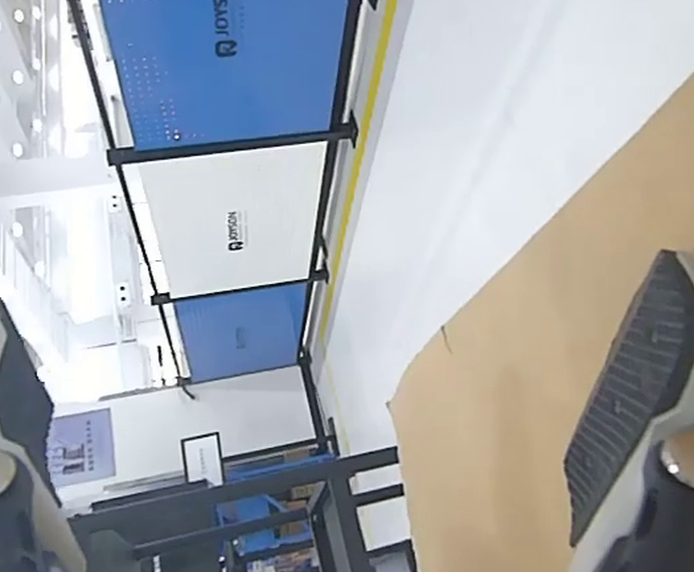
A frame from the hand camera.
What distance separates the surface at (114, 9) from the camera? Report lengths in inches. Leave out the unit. 88.3
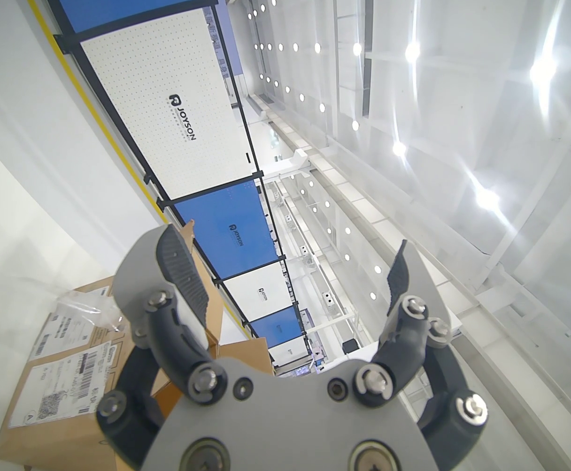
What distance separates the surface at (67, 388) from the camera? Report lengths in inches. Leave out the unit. 8.7
